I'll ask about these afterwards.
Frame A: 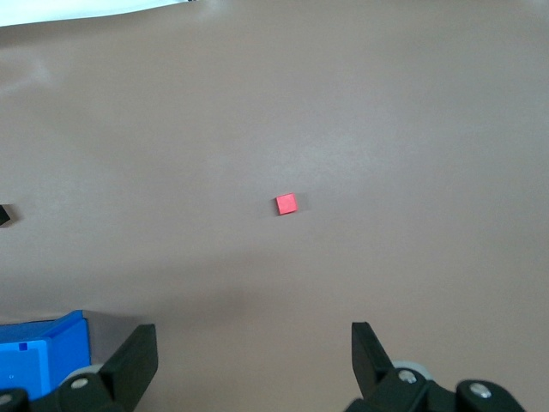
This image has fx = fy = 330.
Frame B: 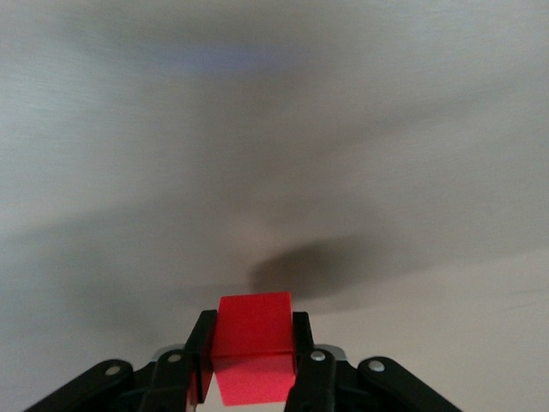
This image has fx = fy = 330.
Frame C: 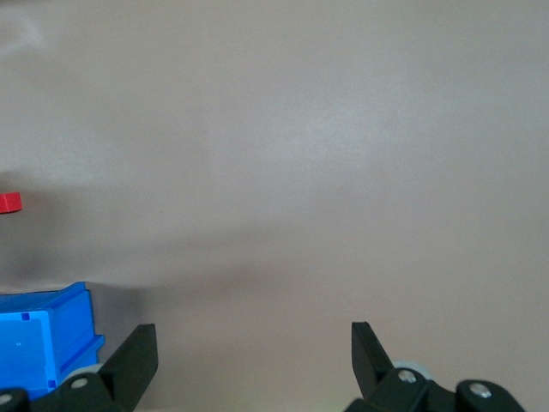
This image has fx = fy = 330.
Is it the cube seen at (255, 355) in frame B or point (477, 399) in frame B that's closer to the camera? The cube seen at (255, 355) in frame B.
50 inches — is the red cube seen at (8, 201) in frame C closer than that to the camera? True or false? True.
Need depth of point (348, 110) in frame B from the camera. 5.2 inches.
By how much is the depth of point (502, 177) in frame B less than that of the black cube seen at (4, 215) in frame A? 20.6 inches.
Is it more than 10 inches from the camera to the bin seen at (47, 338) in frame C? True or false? True.
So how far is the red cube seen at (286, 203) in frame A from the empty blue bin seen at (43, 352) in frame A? 18.6 inches.
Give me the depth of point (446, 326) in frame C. 26.4 inches.
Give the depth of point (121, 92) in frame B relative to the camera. 5.3 inches.
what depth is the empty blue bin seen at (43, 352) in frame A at 20.4 inches.
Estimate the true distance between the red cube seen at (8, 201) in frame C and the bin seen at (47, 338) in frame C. 11.4 inches.
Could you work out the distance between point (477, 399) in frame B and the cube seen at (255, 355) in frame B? 7.4 inches.
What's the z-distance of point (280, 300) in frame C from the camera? 26.5 inches.
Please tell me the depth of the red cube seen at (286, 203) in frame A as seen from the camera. 25.9 inches.
